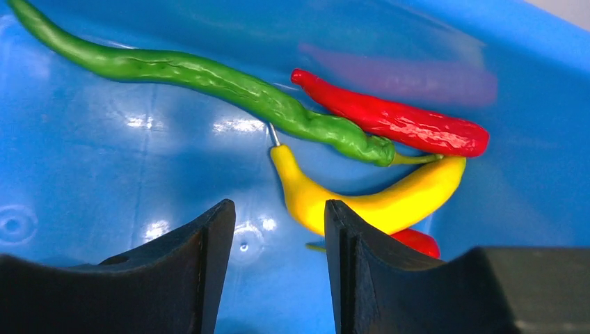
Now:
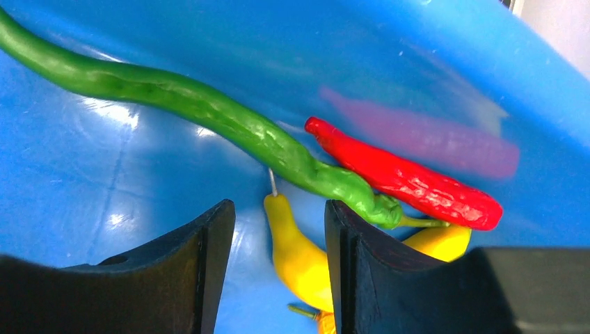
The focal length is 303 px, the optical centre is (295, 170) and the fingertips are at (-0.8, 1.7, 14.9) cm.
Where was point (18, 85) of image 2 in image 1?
[65, 80]
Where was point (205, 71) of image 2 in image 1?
[203, 46]
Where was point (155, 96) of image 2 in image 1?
[167, 72]
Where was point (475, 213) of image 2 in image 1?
[462, 140]
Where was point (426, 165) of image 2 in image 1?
[409, 104]
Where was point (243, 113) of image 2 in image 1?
[239, 76]
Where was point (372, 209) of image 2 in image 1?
[365, 147]
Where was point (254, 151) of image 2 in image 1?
[253, 109]
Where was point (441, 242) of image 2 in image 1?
[438, 173]
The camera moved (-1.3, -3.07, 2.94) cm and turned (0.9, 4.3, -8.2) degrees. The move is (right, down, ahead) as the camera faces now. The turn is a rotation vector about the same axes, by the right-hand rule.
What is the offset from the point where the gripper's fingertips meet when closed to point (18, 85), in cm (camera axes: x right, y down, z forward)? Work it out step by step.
Same point in image 1: (65, 80)
Lens distortion: small
Without the rotation = (65, 80) rotated by (-0.9, -4.3, 8.2) degrees = (45, 45)
Disparity in y = 45 - 85 = -40 px
Pixels from centre = 45 - 170 = -125 px
Depth = (focal length · move down - pixels from centre · move ahead) / disparity = (303 · (-3.07) - (-125) · 2.94) / (-40) = (-930.21 - (-367.5)) / (-40) = -562.71 / (-40) = 14.1 cm
Right of the camera ≈ -13.1 cm
Down from the camera ≈ -4.0 cm
Offset = (right, down, depth) - fingertips = (-13.1, -4.0, 14.1) - (-0.8, 1.7, 14.9) = (-12.3, -5.7, -0.8) cm
Between the fingers? no
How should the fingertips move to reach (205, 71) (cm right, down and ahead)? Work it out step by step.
Same point in image 1: (203, 46)
Lens distortion: small
Without the rotation = (203, 46) rotated by (-0.9, -4.3, 8.2) degrees = (197, 35)
Disparity in y = 35 - 71 = -36 px
Pixels from centre = 35 - 170 = -135 px
Depth = (focal length · move down - pixels from centre · move ahead) / disparity = (303 · (-3.07) - (-135) · 2.94) / (-36) = (-930.21 - (-396.9)) / (-36) = -533.31 / (-36) = 14.8 cm
Right of the camera = (x - centre x) · depth / focal length = (205 - 295) · 14.8 / 303 = -4.4 cm
Down from the camera = (y - centre y) · depth / focal length = (71 - 170) · 14.8 / 303 = -4.8 cm
Offset = (right, down, depth) - fingertips = (-4.4, -4.8, 14.8) - (-0.8, 1.7, 14.9) = (-3.6, -6.5, -0.1) cm
Between the fingers? no
